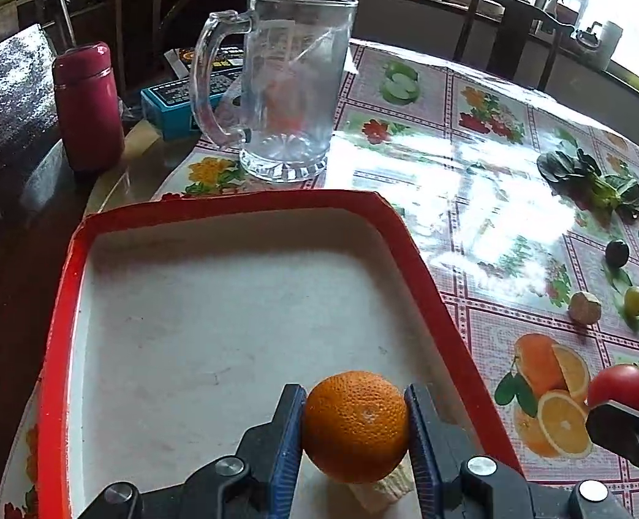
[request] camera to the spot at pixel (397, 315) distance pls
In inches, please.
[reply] Roughly 8.7 inches from the viewpoint.
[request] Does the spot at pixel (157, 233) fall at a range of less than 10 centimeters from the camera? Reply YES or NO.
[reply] NO.
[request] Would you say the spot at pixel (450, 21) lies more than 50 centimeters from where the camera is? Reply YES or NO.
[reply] YES.
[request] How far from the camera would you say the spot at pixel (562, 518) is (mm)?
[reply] About 53 millimeters from the camera.
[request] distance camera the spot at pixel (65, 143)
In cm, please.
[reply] Its depth is about 32.2 centimeters.
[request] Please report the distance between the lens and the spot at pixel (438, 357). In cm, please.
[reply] It's roughly 19.4 centimeters from the lens.
